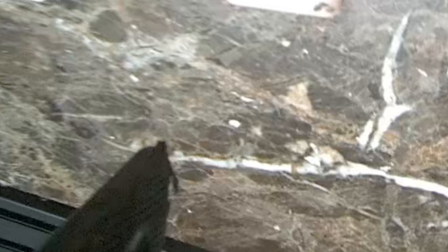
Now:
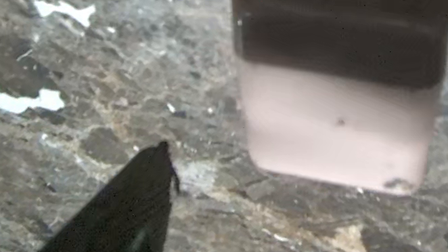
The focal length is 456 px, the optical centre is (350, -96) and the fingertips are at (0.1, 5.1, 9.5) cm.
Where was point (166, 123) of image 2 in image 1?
[159, 3]
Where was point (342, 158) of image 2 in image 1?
out of view
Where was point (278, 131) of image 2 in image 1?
out of view
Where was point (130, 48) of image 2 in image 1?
out of view
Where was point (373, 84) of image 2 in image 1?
out of view
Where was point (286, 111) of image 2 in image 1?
out of view
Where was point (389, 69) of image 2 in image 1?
out of view
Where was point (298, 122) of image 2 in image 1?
out of view
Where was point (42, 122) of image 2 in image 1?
[58, 8]
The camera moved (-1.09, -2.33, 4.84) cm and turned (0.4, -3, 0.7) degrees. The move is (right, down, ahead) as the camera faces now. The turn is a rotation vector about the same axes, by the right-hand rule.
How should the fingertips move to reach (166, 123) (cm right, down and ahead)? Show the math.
Match in image 1: (159, 3)
Lens distortion: small
Corrected for the turn = (159, 3) rotated by (-0.4, 3, -0.7) degrees = (187, 6)
Disparity in y = 6 - 123 = -117 px
Pixels from centre = 6 - (-96) = 102 px
Depth = (focal length * move down - pixels from centre * move ahead) / disparity = (456 * (-2.33) - 102 * 4.84) / (-117) = (-1062.48 - 493.68) / (-117) = -1556.16 / (-117) = 13.3 cm
Right of the camera: about -5.3 cm
Down from the camera: about 5.9 cm
From the fingertips = (right, down, depth) - fingertips = (-5.3, 5.9, 13.3) - (0.1, 5.1, 9.5) = (-5.4, 0.8, 3.8) cm
Between the fingers? no
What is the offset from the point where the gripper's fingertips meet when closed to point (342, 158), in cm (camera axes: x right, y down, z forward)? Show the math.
Match in image 1: out of view, so can't triangulate
Depth by eye: about 9.5 cm
Right of the camera: about -0.2 cm
Down from the camera: about 4.9 cm
From the fingertips = (right, down, depth) - fingertips = (-0.2, 4.9, 9.5) - (0.1, 5.1, 9.5) = (-0.3, -0.2, 0.0) cm
Between the fingers? yes
